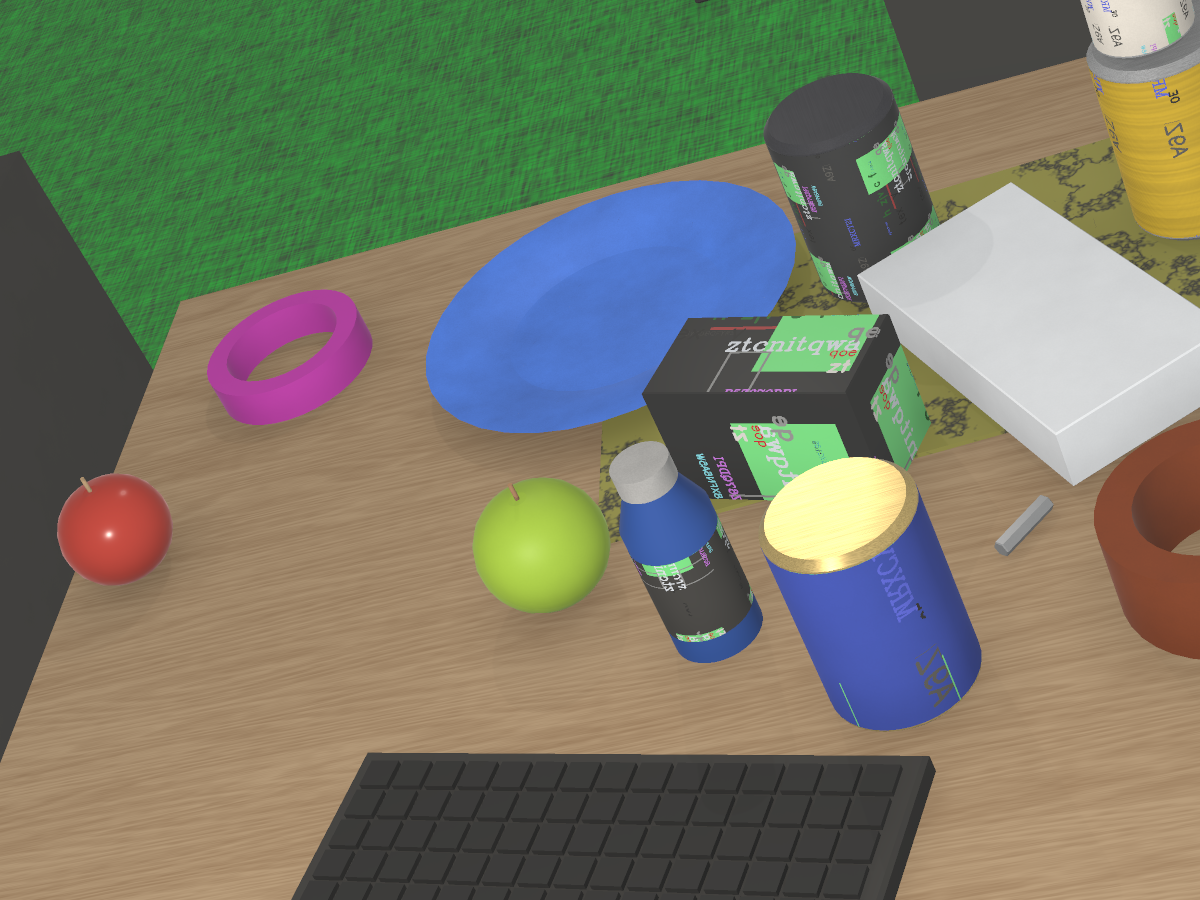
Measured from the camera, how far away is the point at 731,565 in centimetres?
121.6

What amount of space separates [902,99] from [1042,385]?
5.803 ft

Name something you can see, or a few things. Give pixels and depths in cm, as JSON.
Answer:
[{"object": "bottle", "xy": [683, 556], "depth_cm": 119.4}]

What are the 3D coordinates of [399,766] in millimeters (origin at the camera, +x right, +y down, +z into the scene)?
(-99, 156, 1240)

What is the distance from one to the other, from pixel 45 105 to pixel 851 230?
2.741 metres

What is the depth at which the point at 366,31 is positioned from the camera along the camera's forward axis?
366.5cm

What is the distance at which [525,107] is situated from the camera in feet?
10.831

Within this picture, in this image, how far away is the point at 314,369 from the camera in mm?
1540

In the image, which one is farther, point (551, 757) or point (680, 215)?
point (680, 215)

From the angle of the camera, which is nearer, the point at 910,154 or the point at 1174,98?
the point at 1174,98

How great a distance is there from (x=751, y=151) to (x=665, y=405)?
1.139 ft

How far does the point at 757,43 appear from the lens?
319.9 centimetres

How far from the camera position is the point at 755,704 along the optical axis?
47.26 inches

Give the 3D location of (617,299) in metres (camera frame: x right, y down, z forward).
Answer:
(0.010, -0.090, 1.505)

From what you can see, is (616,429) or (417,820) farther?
(616,429)

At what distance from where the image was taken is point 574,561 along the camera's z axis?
127.3cm

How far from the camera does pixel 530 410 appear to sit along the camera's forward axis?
1435 mm

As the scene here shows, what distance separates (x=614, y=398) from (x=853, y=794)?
36.8 cm
